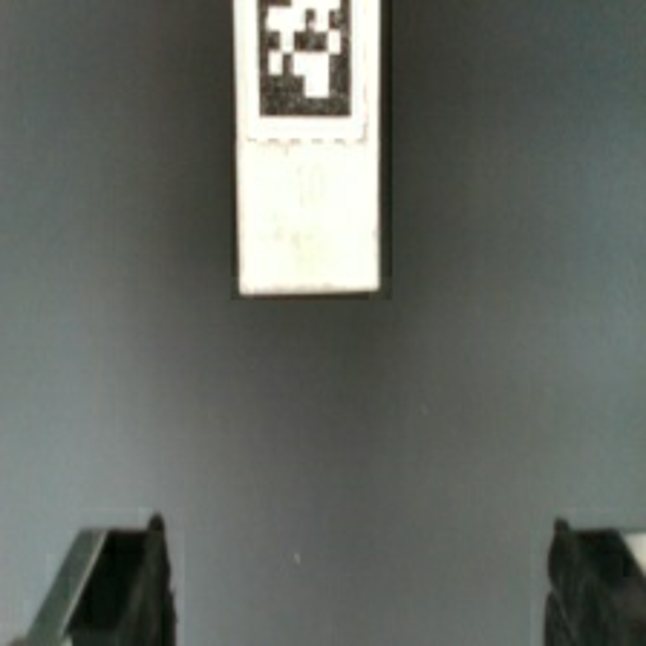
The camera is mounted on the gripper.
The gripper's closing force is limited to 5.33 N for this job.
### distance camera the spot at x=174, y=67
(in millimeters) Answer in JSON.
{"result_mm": 124}

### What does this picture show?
It shows a pale rectangular block carrying a black-and-white coded marker, lying on a smooth grey surface, with dark gripper fingertips at the bottom corners.

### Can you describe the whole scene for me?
A smooth, dark grey surface fills most of the view. A white rectangular piece with a pixelated black-and-white marker comes in from the top edge, and the dark tips of a gripper show in the two lower corners. The rest of the surface is mostly bare apart from a few tiny specks.

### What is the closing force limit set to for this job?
The closing force limit is 5.33 N.

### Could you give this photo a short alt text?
A white block with a black-and-white square marker on a plain dark grey surface, seen between two gripper fingers.

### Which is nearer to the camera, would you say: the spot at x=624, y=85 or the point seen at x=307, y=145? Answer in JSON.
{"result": "point seen at x=307, y=145"}

